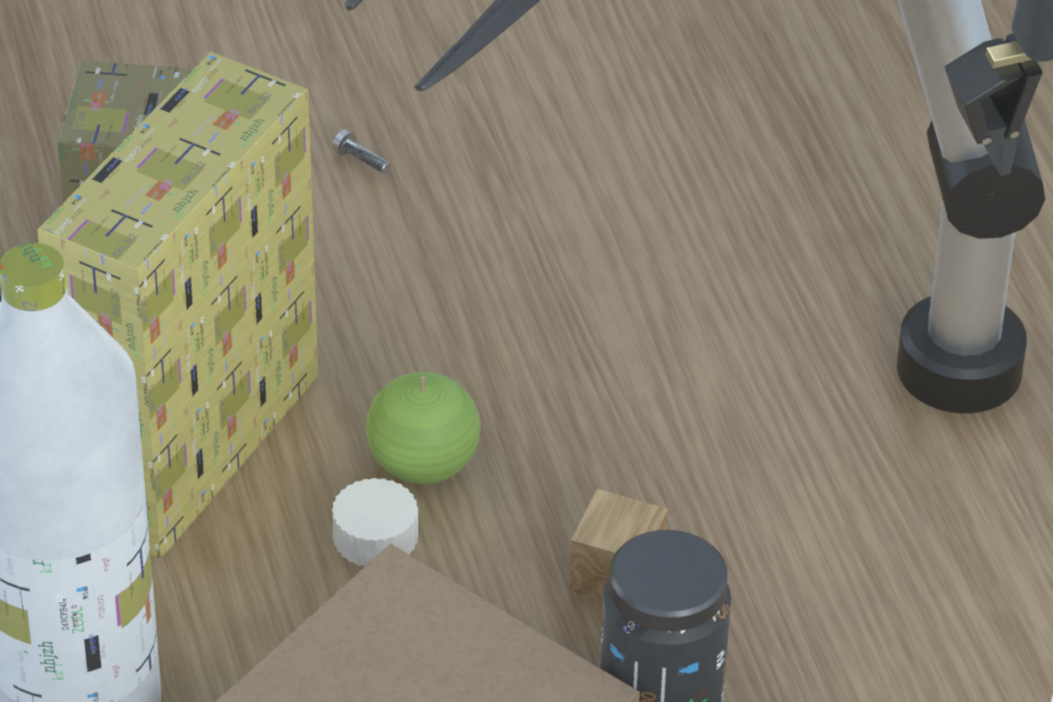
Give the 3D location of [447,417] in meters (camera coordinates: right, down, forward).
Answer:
(-0.043, 0.036, 2.109)

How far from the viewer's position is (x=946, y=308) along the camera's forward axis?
2.15 metres

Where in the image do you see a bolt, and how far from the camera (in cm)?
(359, 151), 232.5 cm

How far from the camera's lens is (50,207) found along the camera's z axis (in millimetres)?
2301

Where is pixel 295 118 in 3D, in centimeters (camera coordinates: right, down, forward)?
(-12.2, -12.2, 205.2)

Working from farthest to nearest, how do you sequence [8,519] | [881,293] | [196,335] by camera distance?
[881,293], [196,335], [8,519]

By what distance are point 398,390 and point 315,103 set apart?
0.31m

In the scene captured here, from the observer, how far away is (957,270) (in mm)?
2130

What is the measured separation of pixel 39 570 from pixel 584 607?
0.33m

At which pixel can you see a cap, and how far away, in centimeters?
[373, 519], 209.5 centimeters

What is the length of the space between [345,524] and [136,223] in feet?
0.73

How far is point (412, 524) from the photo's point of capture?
2095mm

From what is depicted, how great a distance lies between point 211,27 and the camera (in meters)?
2.42

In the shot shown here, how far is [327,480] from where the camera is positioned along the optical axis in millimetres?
2146

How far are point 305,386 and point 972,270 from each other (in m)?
0.38

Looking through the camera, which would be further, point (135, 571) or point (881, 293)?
point (881, 293)

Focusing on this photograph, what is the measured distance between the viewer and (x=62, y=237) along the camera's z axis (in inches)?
77.44

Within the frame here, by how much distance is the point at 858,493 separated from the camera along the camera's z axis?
214.4cm

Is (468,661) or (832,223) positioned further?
(832,223)
